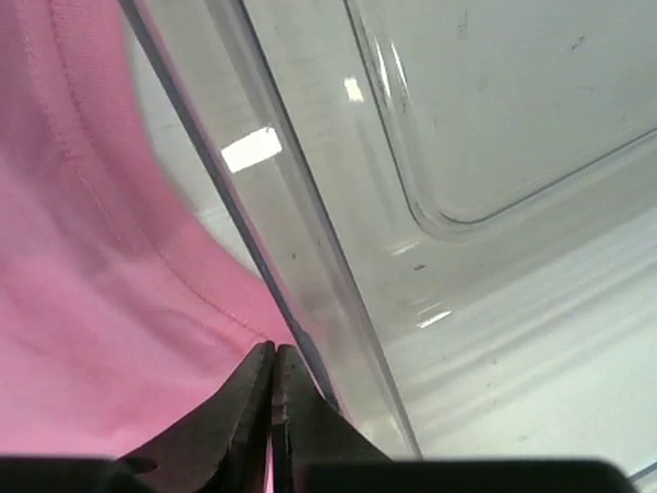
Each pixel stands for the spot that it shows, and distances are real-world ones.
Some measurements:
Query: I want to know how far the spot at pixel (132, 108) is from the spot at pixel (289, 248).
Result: approximately 6.9cm
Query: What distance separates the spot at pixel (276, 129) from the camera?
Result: approximately 18.7cm
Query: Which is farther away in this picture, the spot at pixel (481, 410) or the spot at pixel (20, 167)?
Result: the spot at pixel (481, 410)
